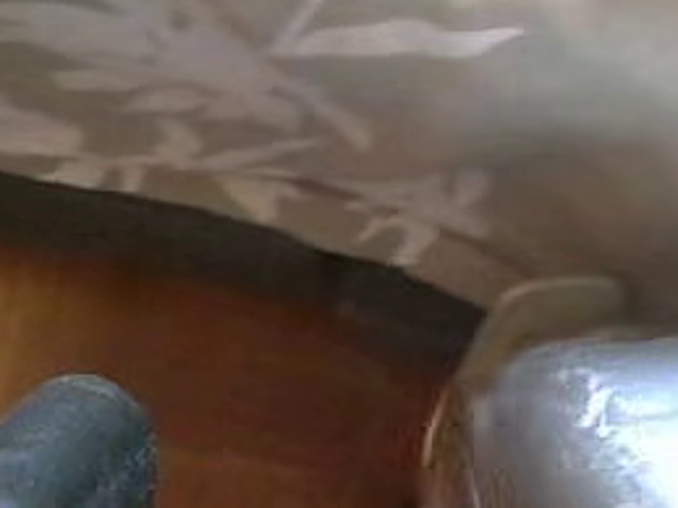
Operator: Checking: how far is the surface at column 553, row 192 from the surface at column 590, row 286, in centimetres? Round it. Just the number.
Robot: 5
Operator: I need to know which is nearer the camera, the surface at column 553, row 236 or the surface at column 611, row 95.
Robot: surface at column 611, row 95
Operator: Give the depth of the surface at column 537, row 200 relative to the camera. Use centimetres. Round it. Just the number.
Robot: 25
